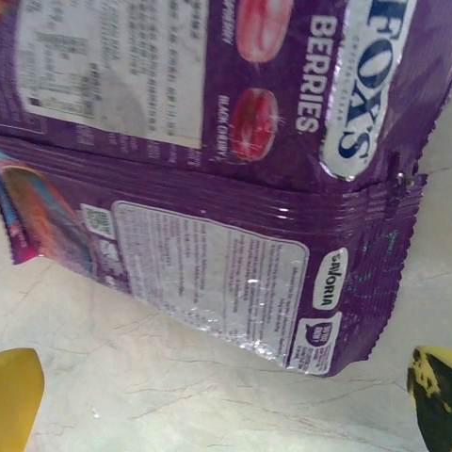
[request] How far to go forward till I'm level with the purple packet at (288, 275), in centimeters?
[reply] 2.1
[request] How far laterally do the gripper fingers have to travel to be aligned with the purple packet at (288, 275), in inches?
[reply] right by 0.7
